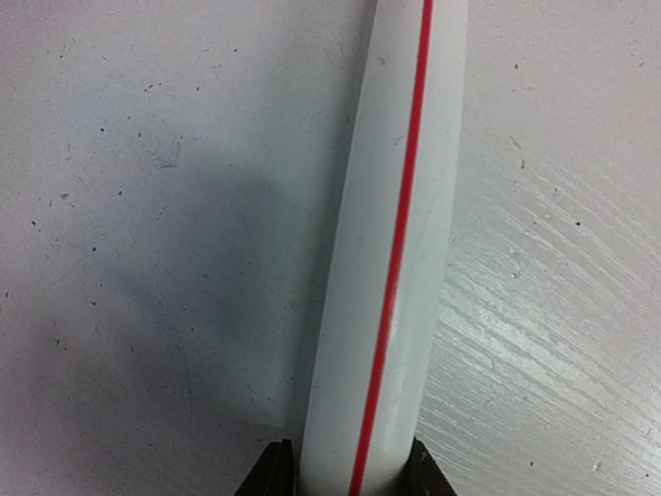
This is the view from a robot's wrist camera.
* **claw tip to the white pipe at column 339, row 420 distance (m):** 0.015
